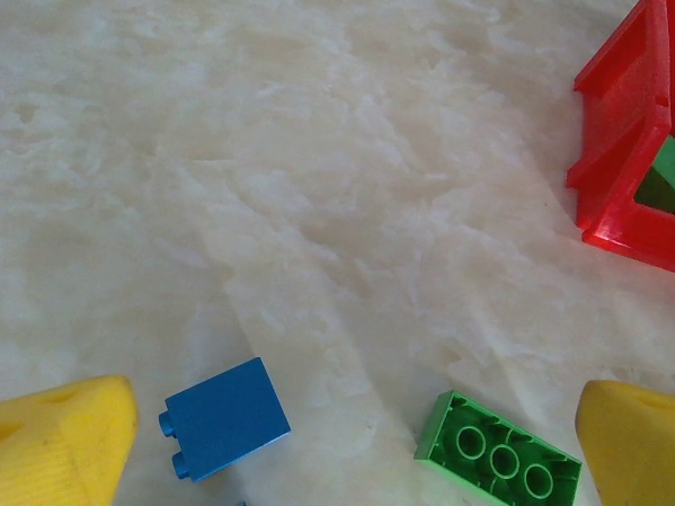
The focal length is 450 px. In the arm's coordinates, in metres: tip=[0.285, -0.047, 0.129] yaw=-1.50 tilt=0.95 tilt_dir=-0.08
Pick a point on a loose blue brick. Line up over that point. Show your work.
Loose blue brick: at (227, 419)
Spot straight below the gripper: (301, 436)
Error right in the image ~ -0.031 m
Error up in the image ~ 0.003 m
Image right, in the arm's axes = (cos(yaw), sin(yaw)) = (cos(-1.50), sin(-1.50)) = (0.071, -0.997)
Image up, in the arm's axes = (-sin(yaw), cos(yaw)) = (0.997, 0.071)
Move = error right * image right + error up * image up = -0.031 * (0.071, -0.997) + 0.003 * (0.997, 0.071) = (0.001, 0.031) m
Goal = tip + move = (0.285, -0.047) + (0.001, 0.031) = (0.286, -0.016) m
Distance to move = sqrt(0.001**2 + 0.031**2) = 0.031 m
Lined up before the move (within 0.02 m)? 0.031 >= 0.02, so no
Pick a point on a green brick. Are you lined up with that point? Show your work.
Green brick: at (498, 455)
Spot straight below the gripper: (301, 436)
Error right in the image ~ 0.085 m
Error up in the image ~ -0.008 m
Image right, in the arm's axes = (cos(yaw), sin(yaw)) = (cos(-1.50), sin(-1.50)) = (0.071, -0.997)
Image up, in the arm's axes = (-sin(yaw), cos(yaw)) = (0.997, 0.071)
Move = error right * image right + error up * image up = 0.085 * (0.071, -0.997) + (-0.008) * (0.997, 0.071) = (-0.002, -0.085) m
Goal = tip + move = (0.285, -0.047) + (-0.002, -0.085) = (0.283, -0.132) m
Distance to move = sqrt((-0.002)**2 + (-0.085)**2) = 0.085 m
Lined up (within 0.02 m)? 0.085 >= 0.02, so no
